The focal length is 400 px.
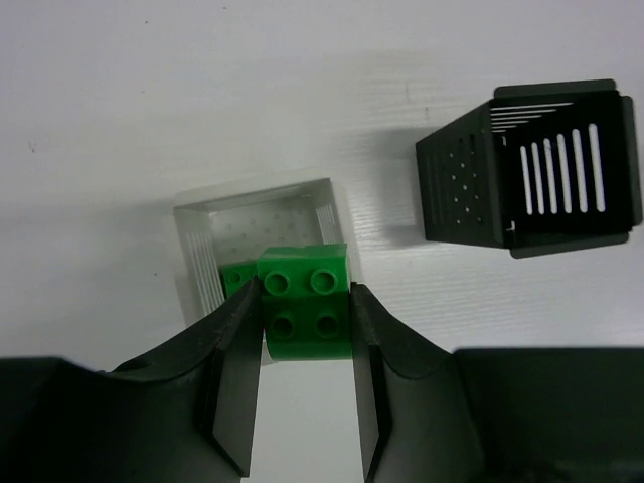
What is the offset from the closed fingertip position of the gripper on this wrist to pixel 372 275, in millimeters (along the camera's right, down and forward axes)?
(42, 7, 148)

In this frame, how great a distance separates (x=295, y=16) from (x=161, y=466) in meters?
0.30

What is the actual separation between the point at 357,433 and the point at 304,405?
0.05m

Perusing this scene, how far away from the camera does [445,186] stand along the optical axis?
0.25m

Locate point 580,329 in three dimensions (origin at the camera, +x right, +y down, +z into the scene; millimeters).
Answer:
(210, 72, 322)

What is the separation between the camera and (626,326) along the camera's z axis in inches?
12.91

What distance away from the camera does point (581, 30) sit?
1.028ft

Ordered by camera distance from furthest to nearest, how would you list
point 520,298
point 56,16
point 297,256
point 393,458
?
point 520,298 > point 56,16 > point 297,256 > point 393,458

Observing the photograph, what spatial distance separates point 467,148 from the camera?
0.706ft

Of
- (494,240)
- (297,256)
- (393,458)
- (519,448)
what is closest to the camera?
(519,448)

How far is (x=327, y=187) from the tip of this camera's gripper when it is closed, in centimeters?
6.2

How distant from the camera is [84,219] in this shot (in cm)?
26.9

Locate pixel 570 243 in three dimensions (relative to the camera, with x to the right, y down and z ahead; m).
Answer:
(0.128, 0.001, 0.205)

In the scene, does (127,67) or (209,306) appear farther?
(127,67)

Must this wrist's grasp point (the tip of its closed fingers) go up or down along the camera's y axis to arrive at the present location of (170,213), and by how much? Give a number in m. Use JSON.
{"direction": "up", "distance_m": 0.031}

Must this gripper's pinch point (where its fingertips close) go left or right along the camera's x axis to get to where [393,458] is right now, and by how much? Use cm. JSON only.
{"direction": "right", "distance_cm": 1.9}

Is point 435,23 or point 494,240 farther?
point 435,23

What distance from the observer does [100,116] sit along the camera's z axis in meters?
0.27

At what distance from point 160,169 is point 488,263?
10.05 inches

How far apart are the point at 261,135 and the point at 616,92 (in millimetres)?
213

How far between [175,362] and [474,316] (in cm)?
27.9

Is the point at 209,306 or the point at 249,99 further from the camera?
the point at 249,99

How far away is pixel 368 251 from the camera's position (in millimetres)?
297

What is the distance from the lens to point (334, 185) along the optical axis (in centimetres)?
18.5

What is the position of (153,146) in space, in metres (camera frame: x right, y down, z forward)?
(-0.120, -0.067, 0.273)

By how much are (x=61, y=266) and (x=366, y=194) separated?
0.22 meters

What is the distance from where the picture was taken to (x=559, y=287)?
12.55 inches
